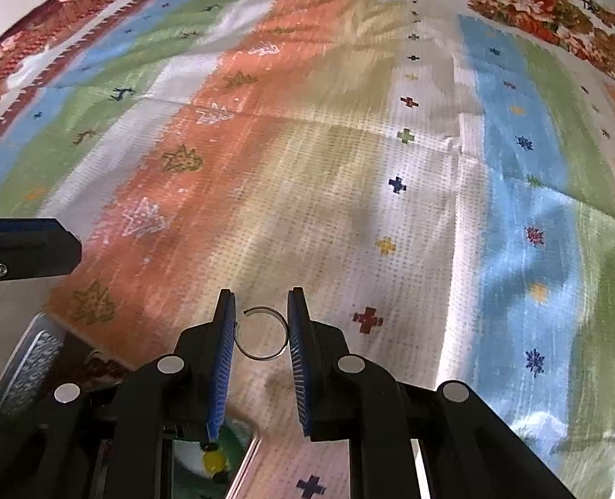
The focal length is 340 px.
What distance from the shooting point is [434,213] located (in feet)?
0.862

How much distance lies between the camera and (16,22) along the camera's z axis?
493mm

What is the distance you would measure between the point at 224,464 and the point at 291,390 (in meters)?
0.064

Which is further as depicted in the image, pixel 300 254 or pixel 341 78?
pixel 341 78

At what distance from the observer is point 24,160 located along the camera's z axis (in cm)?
28.9

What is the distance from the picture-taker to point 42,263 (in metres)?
0.100

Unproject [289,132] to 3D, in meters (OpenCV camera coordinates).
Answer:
(-0.015, -0.109, 0.304)

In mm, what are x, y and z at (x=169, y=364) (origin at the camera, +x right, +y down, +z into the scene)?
(-33, 29, 76)

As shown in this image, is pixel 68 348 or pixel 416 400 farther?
pixel 68 348

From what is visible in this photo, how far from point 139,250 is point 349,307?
0.540 ft

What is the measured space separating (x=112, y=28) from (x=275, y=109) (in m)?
0.433

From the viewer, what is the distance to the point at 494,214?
0.264 m

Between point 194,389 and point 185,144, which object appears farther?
point 185,144

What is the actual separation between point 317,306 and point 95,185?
0.755 feet

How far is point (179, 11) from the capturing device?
1.519ft

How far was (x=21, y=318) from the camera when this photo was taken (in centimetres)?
20.0

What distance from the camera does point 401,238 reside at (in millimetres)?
253

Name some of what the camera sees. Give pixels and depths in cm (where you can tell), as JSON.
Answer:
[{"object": "stripy cloth", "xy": [378, 163], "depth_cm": 28.4}, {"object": "thin silver ring", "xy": [262, 333]}]
